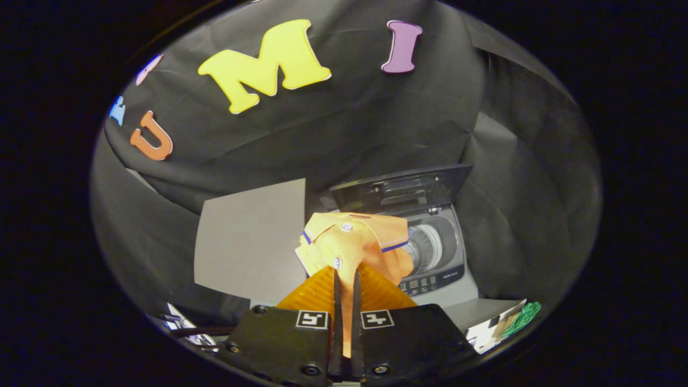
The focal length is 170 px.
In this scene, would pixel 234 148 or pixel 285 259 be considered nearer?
pixel 285 259

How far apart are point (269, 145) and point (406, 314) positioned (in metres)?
0.716

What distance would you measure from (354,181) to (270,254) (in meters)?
0.244

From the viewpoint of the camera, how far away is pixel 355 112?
579mm

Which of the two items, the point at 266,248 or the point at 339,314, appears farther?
the point at 266,248

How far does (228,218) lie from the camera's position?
0.345m

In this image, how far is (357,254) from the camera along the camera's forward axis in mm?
131

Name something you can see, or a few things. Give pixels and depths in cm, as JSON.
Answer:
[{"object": "small top-loading washing machine", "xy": [438, 269], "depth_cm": 44.8}, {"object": "grey board", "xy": [250, 244], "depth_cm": 30.5}, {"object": "orange shirt", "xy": [355, 244], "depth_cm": 13.6}, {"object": "round drum", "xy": [427, 248], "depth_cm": 57.2}]

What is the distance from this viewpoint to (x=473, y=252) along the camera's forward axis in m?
0.832

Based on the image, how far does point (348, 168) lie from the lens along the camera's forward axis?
932mm

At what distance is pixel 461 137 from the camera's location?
604 mm

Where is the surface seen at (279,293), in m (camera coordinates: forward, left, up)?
(0.247, 0.126, -0.204)

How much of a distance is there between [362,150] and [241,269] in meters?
0.741

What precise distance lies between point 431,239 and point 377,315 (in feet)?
1.949

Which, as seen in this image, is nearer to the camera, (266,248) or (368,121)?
(266,248)

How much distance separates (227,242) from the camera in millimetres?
310

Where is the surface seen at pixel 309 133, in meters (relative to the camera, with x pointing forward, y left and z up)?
(0.618, 0.153, 0.277)

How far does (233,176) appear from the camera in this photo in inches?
27.61
